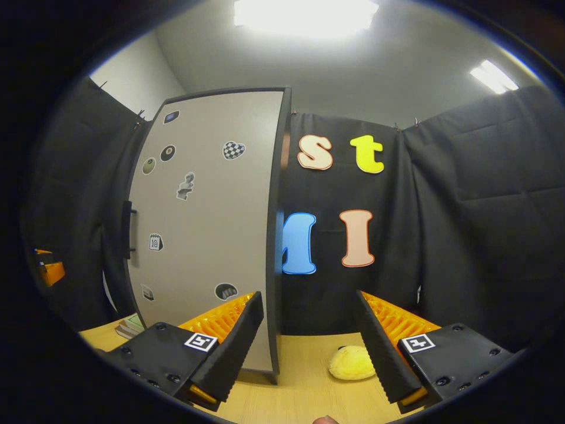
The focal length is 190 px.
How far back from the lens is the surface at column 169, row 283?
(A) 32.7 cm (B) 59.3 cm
(A) 32.7 cm
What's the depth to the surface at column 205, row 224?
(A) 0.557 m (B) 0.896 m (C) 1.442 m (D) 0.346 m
(D) 0.346 m
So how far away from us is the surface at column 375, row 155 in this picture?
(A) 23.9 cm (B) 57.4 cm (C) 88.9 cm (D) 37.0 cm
(C) 88.9 cm
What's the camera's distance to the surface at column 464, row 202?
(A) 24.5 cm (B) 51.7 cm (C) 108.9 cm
(B) 51.7 cm
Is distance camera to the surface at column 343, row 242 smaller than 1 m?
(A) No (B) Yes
(B) Yes
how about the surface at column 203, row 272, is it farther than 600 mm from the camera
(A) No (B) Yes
(A) No
